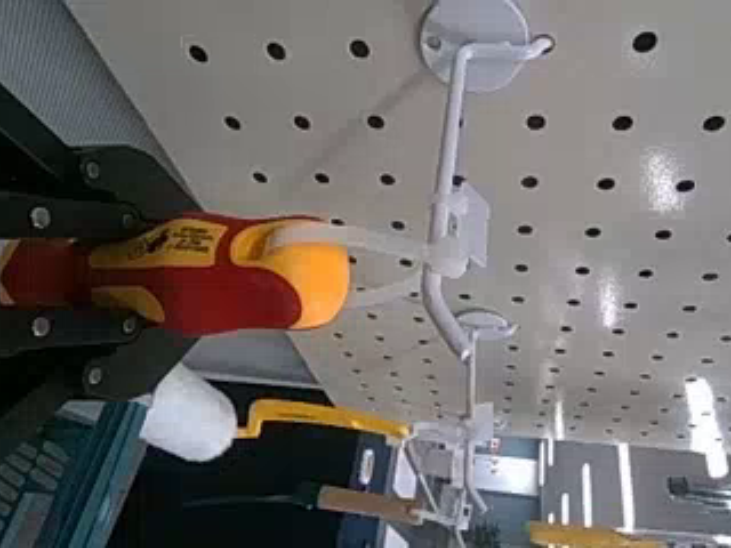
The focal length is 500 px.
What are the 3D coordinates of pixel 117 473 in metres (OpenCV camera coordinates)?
(-0.095, 0.077, 0.199)

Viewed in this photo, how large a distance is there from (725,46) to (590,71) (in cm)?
3.7

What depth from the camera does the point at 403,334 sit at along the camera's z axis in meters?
0.321

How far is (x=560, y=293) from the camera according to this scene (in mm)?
248

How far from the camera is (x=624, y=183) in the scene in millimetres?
181

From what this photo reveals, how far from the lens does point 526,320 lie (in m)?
0.278

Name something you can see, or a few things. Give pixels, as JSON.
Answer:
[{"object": "red screwdriver", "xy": [179, 275]}]

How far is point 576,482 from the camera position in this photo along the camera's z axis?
3.221 metres

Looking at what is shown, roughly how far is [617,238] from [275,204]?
0.155 meters

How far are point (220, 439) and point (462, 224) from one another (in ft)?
0.803

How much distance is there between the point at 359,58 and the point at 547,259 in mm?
127

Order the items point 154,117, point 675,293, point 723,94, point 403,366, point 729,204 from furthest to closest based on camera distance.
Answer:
point 403,366 → point 675,293 → point 154,117 → point 729,204 → point 723,94

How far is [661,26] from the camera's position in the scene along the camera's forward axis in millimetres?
132

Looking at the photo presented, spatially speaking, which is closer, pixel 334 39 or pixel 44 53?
pixel 334 39

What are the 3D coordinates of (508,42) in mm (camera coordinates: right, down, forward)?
(43, -69, 145)

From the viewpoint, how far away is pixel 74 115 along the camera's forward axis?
259 millimetres

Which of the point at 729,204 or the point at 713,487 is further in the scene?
the point at 713,487

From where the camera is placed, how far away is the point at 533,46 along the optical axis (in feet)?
0.471
